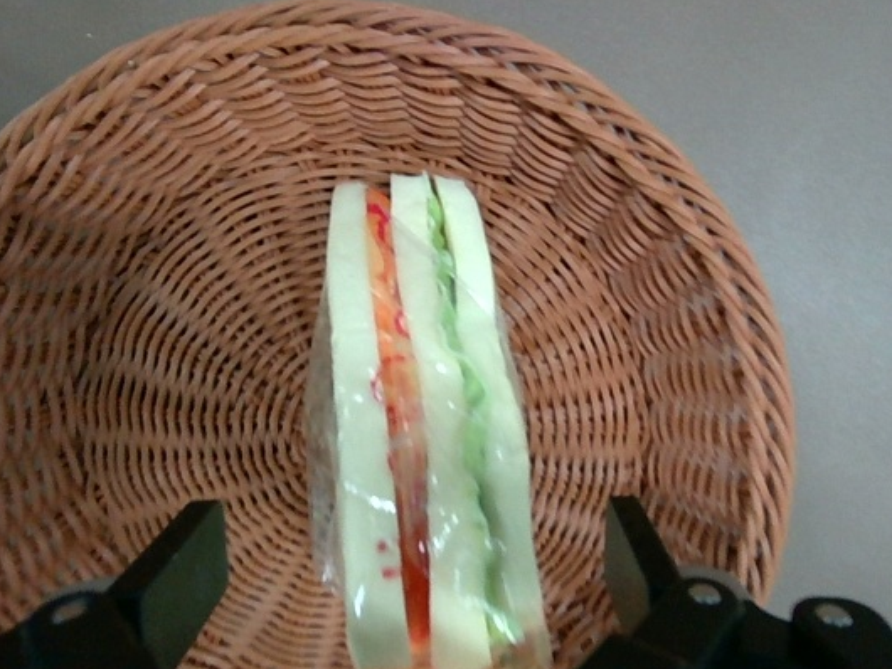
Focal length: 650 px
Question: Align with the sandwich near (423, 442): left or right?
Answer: For the sandwich near (423, 442), it's left.

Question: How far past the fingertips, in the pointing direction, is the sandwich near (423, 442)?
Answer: Roughly 0.008m ahead of the tips.

